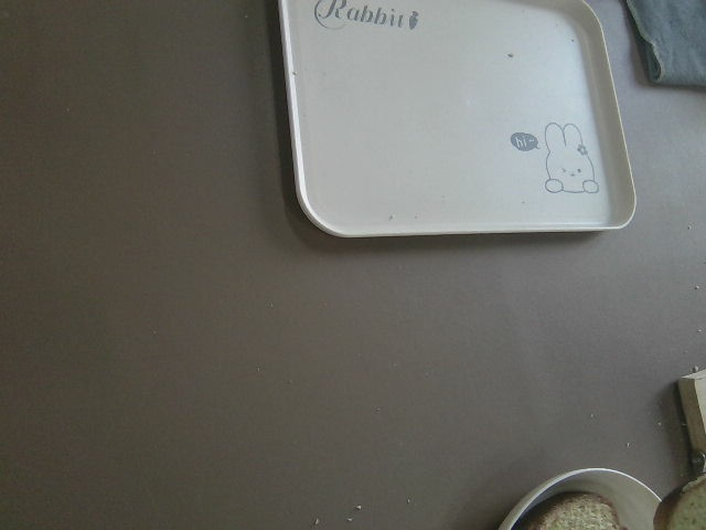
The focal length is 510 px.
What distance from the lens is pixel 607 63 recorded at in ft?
1.559

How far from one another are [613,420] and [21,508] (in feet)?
1.337

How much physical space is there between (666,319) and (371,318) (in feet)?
0.943

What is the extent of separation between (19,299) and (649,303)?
47.3 centimetres

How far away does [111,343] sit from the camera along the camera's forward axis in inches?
11.30

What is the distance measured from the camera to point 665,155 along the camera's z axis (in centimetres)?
49.5

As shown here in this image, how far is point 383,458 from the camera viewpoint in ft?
1.095

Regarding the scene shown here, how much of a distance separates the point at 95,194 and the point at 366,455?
22.9cm

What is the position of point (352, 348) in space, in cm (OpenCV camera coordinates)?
(-0.1, 5.3, 34.0)

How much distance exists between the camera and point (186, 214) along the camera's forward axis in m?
0.315

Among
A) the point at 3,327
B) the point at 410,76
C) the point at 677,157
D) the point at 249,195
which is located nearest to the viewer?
the point at 3,327

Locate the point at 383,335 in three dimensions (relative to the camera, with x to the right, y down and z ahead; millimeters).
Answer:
(20, 46, 350)

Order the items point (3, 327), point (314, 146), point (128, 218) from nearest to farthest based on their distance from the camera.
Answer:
point (3, 327)
point (128, 218)
point (314, 146)

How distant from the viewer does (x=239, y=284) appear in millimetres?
319

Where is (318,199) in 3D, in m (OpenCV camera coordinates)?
(-0.024, -0.047, 0.348)

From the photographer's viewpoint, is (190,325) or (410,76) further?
(410,76)

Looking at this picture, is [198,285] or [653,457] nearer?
[198,285]

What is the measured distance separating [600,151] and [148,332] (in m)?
0.402

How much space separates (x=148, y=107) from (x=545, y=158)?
1.020 ft

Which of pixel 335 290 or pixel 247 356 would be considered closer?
pixel 247 356

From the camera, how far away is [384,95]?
15.11 inches

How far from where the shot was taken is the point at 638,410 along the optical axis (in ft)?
1.389

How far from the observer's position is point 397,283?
36.1 centimetres
